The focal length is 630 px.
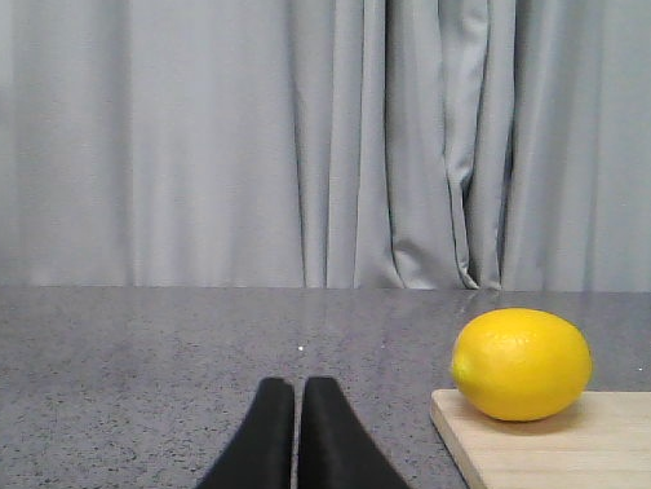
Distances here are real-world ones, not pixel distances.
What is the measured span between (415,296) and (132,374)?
1.150 ft

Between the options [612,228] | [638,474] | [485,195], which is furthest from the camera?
[612,228]

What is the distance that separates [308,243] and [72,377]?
0.339 metres

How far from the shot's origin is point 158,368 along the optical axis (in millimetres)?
490

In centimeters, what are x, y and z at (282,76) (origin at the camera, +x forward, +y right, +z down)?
(69.9, -4.8, -18.4)

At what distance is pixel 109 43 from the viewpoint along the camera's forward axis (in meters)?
0.680

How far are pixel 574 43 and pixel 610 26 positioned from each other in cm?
4.4

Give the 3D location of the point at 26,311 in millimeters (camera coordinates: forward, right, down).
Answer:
(617, -293, 65)

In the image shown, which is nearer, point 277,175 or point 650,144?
point 277,175

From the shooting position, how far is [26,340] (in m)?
0.538

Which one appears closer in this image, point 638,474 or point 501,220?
point 638,474

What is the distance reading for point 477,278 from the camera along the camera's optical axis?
0.766m

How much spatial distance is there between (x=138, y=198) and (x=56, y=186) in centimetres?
8.9

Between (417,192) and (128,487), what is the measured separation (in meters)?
0.484

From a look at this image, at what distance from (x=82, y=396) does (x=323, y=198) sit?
379mm

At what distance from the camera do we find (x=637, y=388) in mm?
495

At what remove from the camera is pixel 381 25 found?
0.683 metres

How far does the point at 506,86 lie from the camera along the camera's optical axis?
71.0 centimetres

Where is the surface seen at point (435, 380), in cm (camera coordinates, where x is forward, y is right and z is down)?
(49.1, 8.4, 10.4)

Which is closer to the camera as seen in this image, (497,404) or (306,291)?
(497,404)

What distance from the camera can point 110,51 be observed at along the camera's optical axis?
2.239 ft

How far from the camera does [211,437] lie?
1.272 ft

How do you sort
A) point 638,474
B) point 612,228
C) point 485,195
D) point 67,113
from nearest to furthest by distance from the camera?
1. point 638,474
2. point 67,113
3. point 485,195
4. point 612,228
